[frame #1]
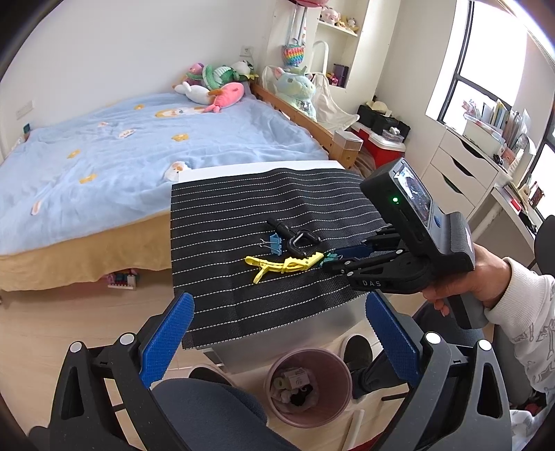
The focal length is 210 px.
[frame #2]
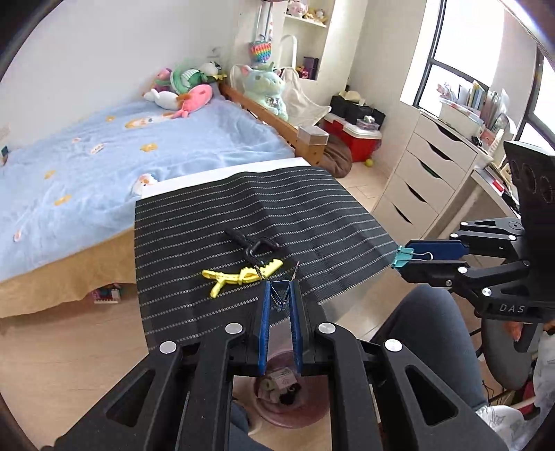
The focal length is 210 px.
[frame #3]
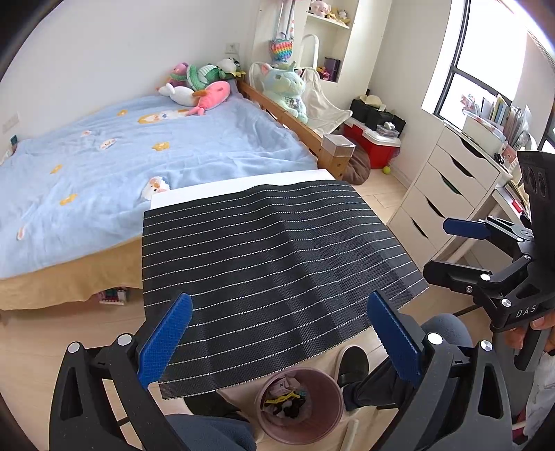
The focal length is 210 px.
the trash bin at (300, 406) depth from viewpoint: 0.49 metres
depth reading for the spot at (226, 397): 0.51 metres
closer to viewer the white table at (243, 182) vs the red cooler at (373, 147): the white table
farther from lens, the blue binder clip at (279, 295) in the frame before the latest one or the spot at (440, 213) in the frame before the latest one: the spot at (440, 213) in the frame before the latest one
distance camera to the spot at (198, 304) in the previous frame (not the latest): 0.24 metres
